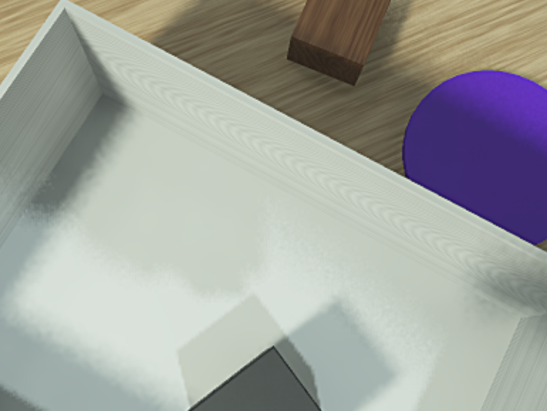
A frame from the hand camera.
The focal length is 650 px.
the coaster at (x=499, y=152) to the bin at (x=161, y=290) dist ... 16.7 cm
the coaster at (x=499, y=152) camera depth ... 30.4 cm
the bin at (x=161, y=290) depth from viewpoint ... 27.7 cm
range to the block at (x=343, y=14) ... 29.5 cm
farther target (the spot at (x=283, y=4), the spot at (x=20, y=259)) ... the spot at (x=283, y=4)
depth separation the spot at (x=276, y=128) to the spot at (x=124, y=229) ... 5.3 cm
